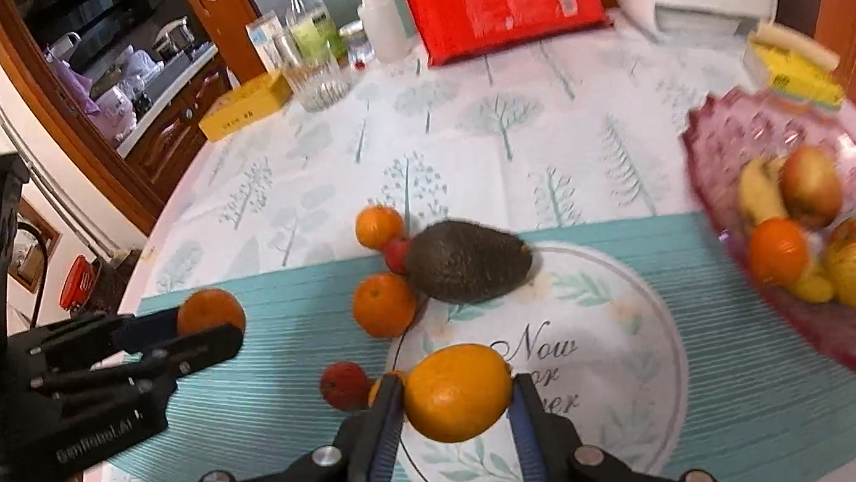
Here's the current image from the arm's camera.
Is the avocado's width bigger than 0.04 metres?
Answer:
yes
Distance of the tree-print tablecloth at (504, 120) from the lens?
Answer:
0.378 metres from the camera.
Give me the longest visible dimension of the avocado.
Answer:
It's about 0.085 metres long.
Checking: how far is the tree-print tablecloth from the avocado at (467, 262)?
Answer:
Estimated: 0.221 metres.
